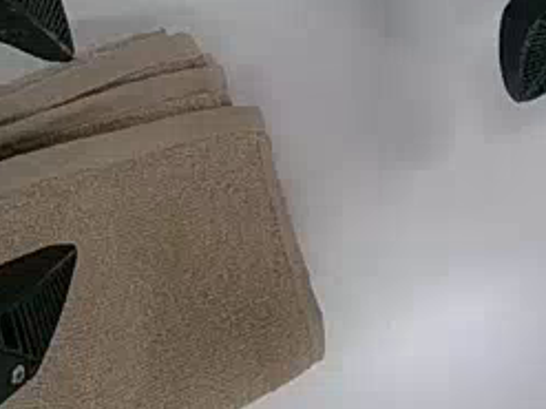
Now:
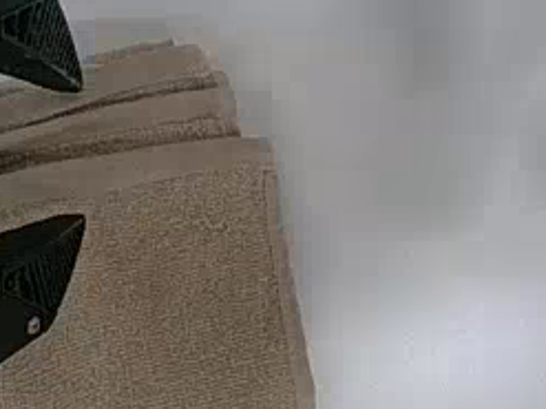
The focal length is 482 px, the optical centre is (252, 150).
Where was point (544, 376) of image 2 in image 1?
[517, 298]
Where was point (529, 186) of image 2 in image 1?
[481, 131]
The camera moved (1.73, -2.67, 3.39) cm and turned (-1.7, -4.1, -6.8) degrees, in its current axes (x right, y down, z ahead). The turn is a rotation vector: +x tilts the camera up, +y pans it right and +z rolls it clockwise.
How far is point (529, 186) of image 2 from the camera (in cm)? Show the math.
In image 1: (481, 131)
Lens distortion: small
Corrected for the turn = (481, 131) rotated by (1.7, 4.1, 6.8) degrees = (527, 146)
Disparity in y = 146 − 186 = -40 px
Pixels from centre = 146 − 150 = -4 px
Depth = (focal length × move down − pixels from centre × move ahead) / disparity = (482 × (-2.67) − (-4) × 3.39) / (-40) = (-1286.94 − (-13.56)) / (-40) = -1273.38 / (-40) = 31.8 cm
